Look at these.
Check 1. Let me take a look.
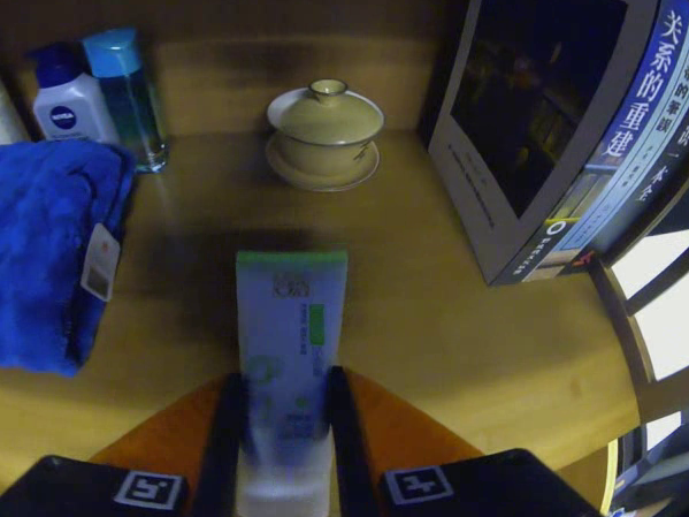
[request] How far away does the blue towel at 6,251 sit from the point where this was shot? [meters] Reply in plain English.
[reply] Somewhere near 0.151m.
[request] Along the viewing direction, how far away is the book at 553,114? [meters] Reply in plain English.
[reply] It's about 0.173m away.
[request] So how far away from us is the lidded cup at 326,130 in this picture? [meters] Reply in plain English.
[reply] The lidded cup at 326,130 sits about 0.234m away.
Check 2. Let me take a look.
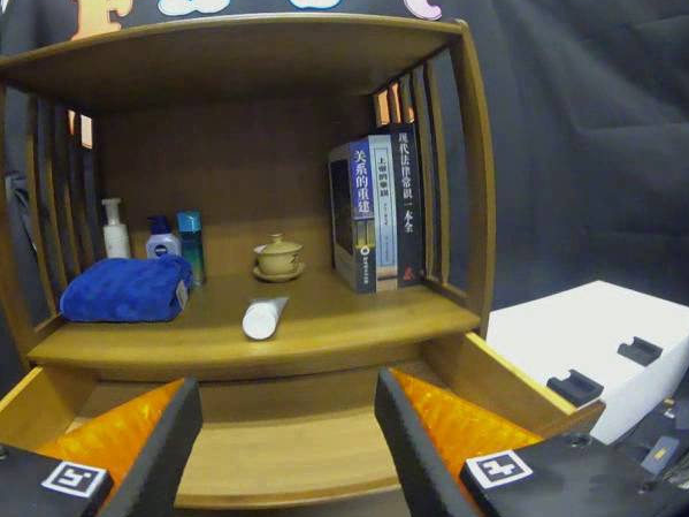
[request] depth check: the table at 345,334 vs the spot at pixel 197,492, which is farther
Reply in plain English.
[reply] The more distant is the table at 345,334.
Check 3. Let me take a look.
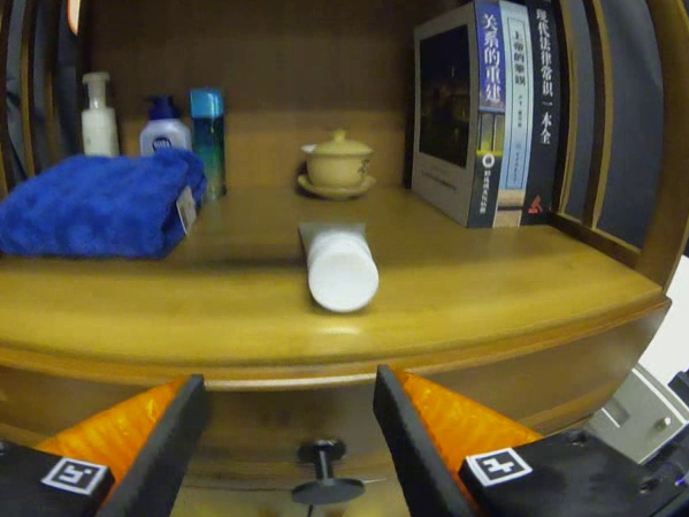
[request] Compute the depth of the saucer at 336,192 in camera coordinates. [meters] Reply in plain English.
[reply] I'd estimate 0.409m.
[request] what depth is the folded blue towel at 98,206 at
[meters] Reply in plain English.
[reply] 0.233m or so.
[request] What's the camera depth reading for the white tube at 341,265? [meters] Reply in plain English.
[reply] I'd estimate 0.190m.
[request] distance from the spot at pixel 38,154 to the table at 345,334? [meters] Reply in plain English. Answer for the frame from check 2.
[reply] roughly 0.475m
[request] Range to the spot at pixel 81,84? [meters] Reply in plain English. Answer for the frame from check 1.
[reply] 0.191m or so.
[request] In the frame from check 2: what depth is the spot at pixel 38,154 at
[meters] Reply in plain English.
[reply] About 0.357m.
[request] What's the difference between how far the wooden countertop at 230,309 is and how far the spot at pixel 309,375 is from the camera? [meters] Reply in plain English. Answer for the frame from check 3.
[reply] It's 0.045m farther away.
